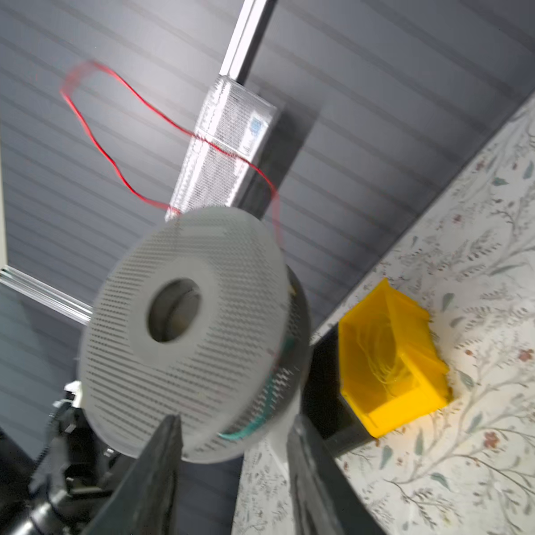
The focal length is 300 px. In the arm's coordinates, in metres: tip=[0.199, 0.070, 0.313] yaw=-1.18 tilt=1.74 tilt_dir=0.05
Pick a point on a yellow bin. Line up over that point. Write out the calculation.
Yellow bin: pixel (413, 391)
Spot straight below the gripper: right of the picture
Gap right in the picture ~ -0.009 m
Gap up in the picture ~ 0.267 m
Picture right, in the arm's axes = (cos(yaw), sin(yaw)) = (cos(-1.18), sin(-1.18)) = (0.381, -0.925)
Picture up, in the arm's axes = (-sin(yaw), cos(yaw)) = (0.925, 0.381)
Move = gap right * picture right + gap up * picture up = -0.009 * (0.381, -0.925) + 0.267 * (0.925, 0.381) = (0.244, 0.110) m
Goal = tip + move = (0.199, 0.070) + (0.244, 0.110) = (0.443, 0.180) m
Distance to move = sqrt(0.244**2 + 0.110**2) = 0.268 m
Already lined up (within 0.02 m)? 0.268 >= 0.02, so no
